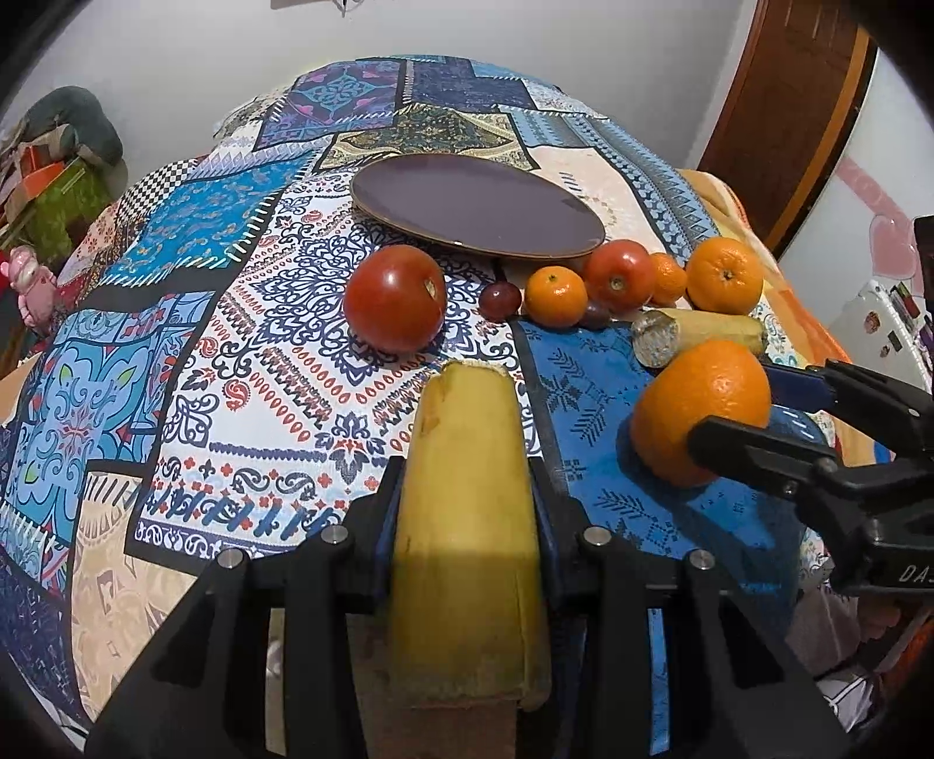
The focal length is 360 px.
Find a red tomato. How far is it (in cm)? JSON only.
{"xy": [394, 296], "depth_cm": 13.6}
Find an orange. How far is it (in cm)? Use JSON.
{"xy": [715, 378], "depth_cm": 10.2}
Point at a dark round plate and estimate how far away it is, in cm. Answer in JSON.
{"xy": [465, 201], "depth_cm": 25.6}
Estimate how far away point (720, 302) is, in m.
0.215
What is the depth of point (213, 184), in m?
0.328
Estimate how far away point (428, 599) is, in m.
0.066
